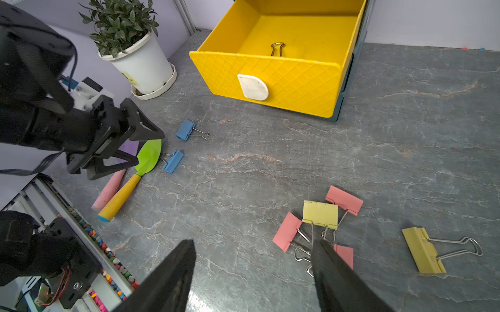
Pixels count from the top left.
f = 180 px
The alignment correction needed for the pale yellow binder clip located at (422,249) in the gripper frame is 22.3 cm right and 12.2 cm down.
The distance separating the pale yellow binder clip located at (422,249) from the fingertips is 27.0 cm.
